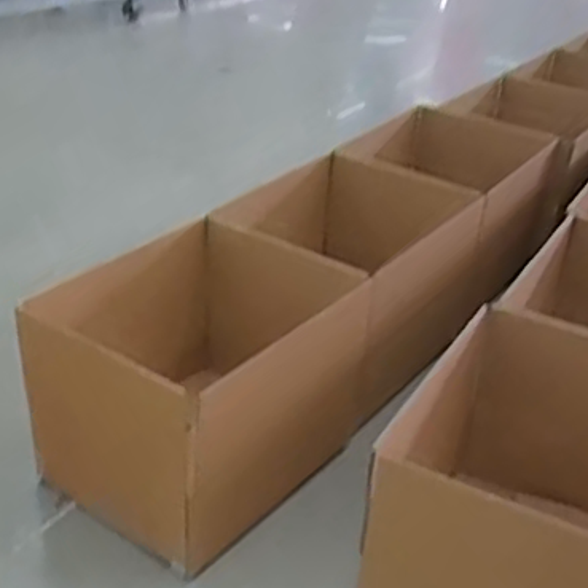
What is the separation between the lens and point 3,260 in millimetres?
1939

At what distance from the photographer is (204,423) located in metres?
1.096

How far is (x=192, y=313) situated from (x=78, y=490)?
33.6cm

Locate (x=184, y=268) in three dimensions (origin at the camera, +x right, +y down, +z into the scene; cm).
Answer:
(-17.1, -3.9, 140.9)

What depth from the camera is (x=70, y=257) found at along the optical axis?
1975 millimetres

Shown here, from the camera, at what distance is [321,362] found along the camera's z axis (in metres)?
1.272

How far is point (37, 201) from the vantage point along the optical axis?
1980 millimetres

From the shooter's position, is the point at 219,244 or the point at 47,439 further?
the point at 219,244

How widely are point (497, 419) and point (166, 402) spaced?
20.96 inches

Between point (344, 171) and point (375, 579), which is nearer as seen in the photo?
point (375, 579)

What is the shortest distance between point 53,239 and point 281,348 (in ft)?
3.092

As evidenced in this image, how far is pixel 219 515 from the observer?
115.1cm

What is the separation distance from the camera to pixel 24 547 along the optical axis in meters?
1.212

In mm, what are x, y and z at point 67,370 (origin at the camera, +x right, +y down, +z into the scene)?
(-292, 99, 1161)

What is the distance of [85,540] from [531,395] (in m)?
0.657

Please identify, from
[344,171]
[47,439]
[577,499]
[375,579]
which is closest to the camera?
[375,579]

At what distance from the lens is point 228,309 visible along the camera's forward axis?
1454mm

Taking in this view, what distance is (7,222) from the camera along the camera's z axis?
1.950 meters

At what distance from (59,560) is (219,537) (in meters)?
0.220

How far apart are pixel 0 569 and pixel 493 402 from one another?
0.728 meters

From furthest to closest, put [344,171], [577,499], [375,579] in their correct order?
[344,171] → [577,499] → [375,579]

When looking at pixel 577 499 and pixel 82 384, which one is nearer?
pixel 82 384

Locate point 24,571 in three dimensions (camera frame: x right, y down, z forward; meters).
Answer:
(-0.356, 0.366, 1.180)
